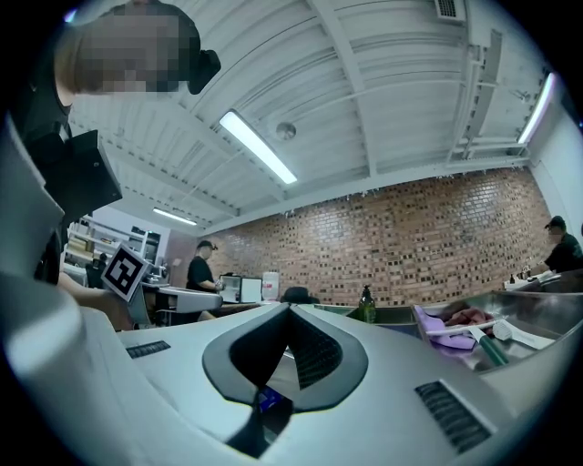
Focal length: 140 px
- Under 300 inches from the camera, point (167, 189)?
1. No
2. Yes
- 2
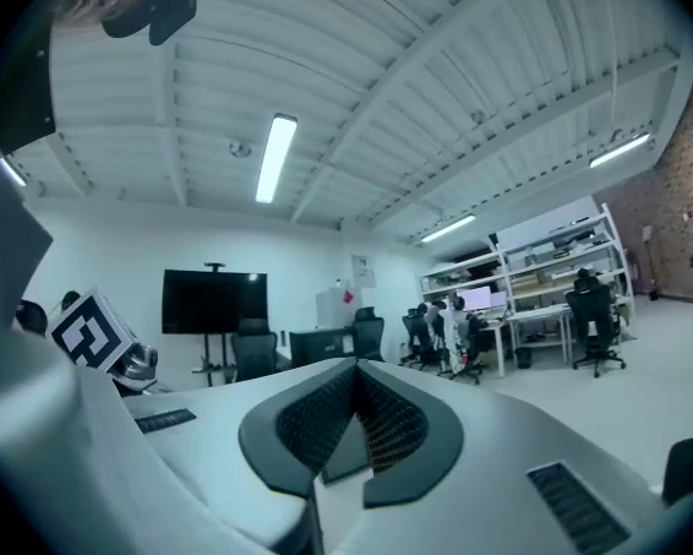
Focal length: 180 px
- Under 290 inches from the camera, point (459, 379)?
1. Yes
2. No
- 1
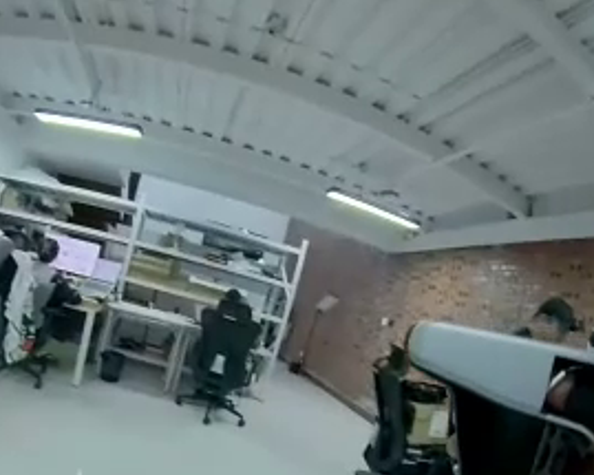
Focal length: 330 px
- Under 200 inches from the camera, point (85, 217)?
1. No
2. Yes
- 1
